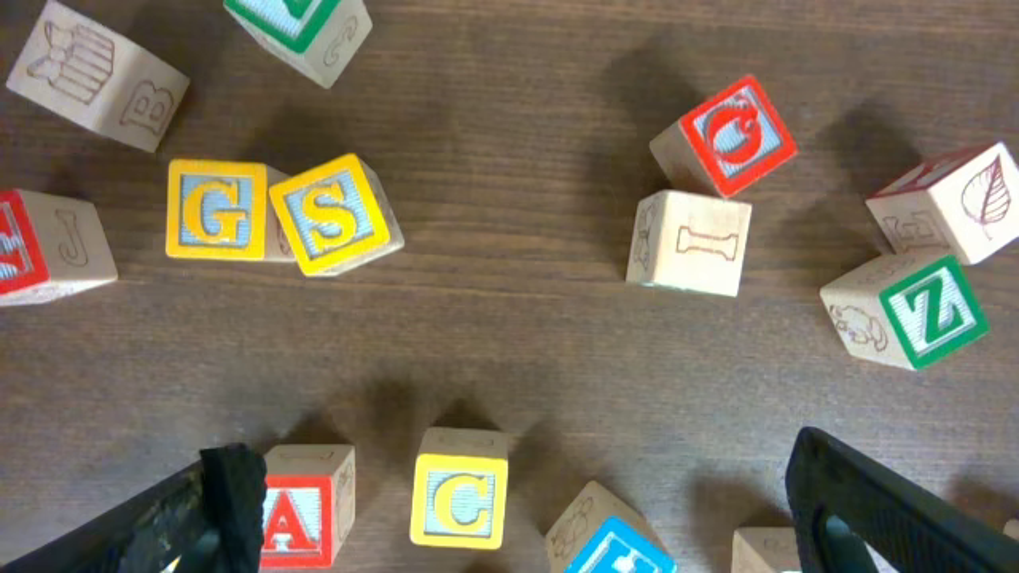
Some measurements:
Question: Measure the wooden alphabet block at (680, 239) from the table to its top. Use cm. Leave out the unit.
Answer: 3.1

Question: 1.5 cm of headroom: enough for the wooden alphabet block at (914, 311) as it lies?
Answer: no

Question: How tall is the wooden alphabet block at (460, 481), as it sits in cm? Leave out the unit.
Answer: 3.0

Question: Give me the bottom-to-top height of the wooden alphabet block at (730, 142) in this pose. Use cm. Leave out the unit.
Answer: 3.1

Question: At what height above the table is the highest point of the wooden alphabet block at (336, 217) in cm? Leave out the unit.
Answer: 3.1

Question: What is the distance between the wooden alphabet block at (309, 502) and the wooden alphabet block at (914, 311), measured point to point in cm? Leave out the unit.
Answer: 20.8

